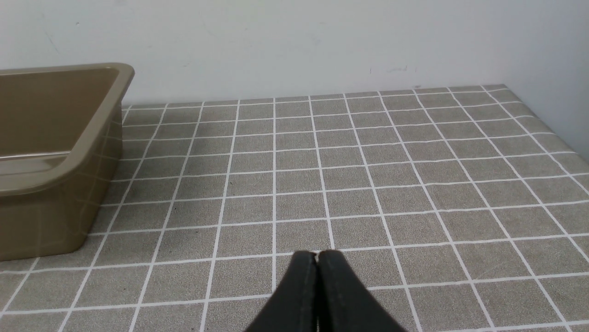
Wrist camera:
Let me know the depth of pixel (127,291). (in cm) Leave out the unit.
31.4
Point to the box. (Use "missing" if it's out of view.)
(92,134)
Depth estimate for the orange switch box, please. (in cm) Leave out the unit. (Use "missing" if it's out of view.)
missing
